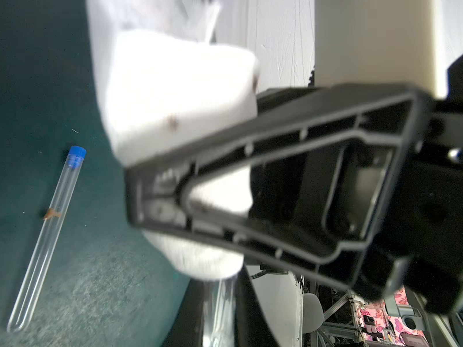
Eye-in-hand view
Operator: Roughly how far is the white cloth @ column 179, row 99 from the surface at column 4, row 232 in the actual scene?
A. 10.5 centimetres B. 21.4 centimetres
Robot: B
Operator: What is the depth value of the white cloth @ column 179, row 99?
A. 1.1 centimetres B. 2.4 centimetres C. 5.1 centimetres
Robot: C
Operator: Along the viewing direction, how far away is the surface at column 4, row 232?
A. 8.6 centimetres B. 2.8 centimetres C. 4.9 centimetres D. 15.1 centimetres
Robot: D
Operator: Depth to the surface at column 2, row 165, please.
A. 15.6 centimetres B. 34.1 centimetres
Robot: A
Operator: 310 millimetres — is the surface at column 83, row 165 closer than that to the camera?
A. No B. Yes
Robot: B
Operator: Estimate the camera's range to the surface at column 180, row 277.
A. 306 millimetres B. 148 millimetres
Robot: A
